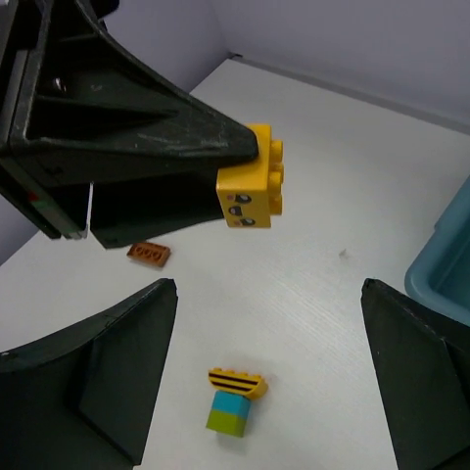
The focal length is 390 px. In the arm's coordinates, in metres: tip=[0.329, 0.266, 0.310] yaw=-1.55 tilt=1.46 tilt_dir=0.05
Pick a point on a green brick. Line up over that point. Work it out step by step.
Green brick: at (221, 421)
Spot straight below the gripper: (344, 417)
Error right in the picture ≈ -0.122 m
Error up in the picture ≈ -0.005 m
Picture right, in the arm's axes = (cos(yaw), sin(yaw)) = (cos(-1.55), sin(-1.55)) = (0.021, -1.000)
Picture up, in the arm's axes = (-sin(yaw), cos(yaw)) = (1.000, 0.021)
Move = error right · picture right + error up · picture up = -0.122 · (0.021, -1.000) + (-0.005) · (1.000, 0.021) = (-0.008, 0.122) m
Goal = tip + move = (0.329, 0.266) + (-0.008, 0.122) = (0.321, 0.388) m
Distance to move = √((-0.008)² + 0.122²) = 0.122 m
Lined up before the move (within 0.02 m)? 0.122 ≥ 0.02, so no
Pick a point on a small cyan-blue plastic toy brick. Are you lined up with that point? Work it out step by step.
Small cyan-blue plastic toy brick: at (232, 403)
Spot straight below the gripper: (344, 417)
Error right in the picture ≈ -0.112 m
Error up in the picture ≈ 0.011 m
Picture right, in the arm's axes = (cos(yaw), sin(yaw)) = (cos(-1.55), sin(-1.55)) = (0.021, -1.000)
Picture up, in the arm's axes = (-sin(yaw), cos(yaw)) = (1.000, 0.021)
Move = error right · picture right + error up · picture up = -0.112 · (0.021, -1.000) + 0.011 · (1.000, 0.021) = (0.009, 0.112) m
Goal = tip + move = (0.329, 0.266) + (0.009, 0.112) = (0.338, 0.378) m
Distance to move = √(0.009² + 0.112²) = 0.112 m
Lined up (within 0.02 m)? 0.112 ≥ 0.02, so no
